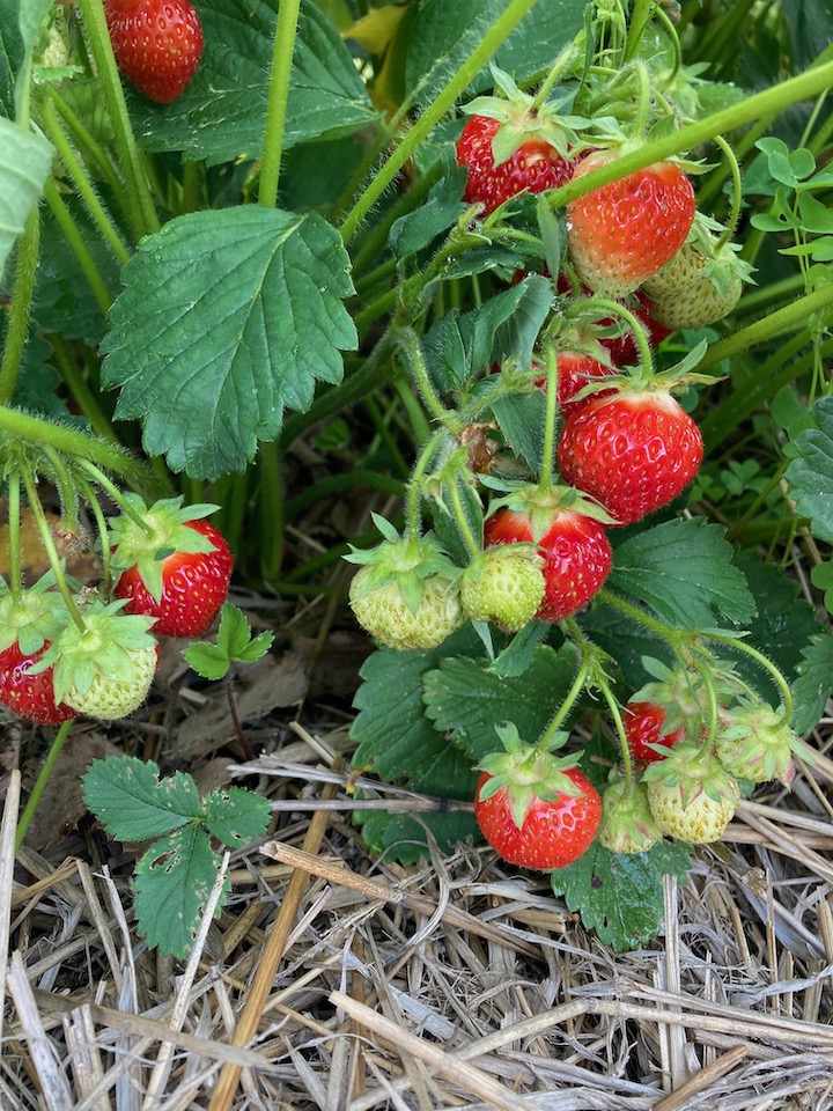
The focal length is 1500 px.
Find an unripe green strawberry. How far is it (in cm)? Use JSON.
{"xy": [405, 590], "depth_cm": 33.2}
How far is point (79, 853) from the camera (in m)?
0.401
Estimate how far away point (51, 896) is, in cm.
38.5
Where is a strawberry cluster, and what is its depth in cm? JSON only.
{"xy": [585, 494], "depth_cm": 34.0}
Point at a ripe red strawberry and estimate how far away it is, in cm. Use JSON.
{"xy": [628, 225], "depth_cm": 33.0}
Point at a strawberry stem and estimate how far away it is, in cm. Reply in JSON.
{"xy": [51, 549], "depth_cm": 31.6}
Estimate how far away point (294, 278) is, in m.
0.361
